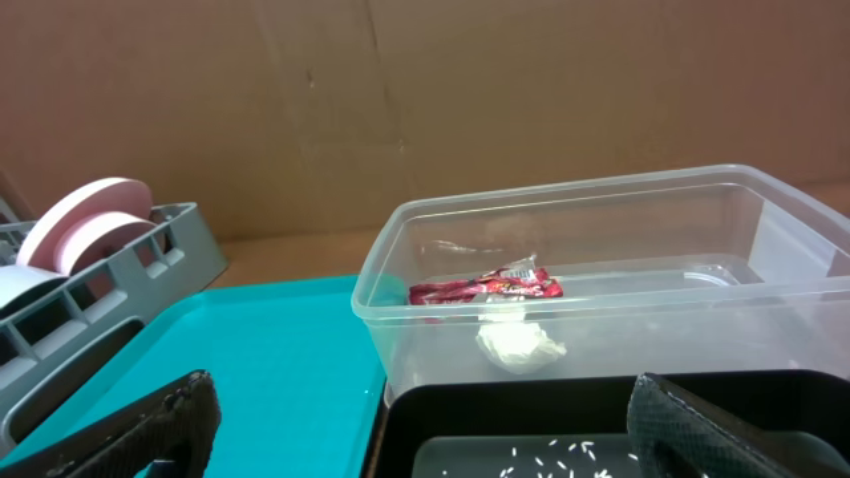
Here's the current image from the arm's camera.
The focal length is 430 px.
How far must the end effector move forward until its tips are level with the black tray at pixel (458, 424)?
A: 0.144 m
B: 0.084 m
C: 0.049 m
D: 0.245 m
A

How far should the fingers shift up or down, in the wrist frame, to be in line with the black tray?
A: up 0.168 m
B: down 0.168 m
B

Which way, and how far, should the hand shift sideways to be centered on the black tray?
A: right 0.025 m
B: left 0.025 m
A

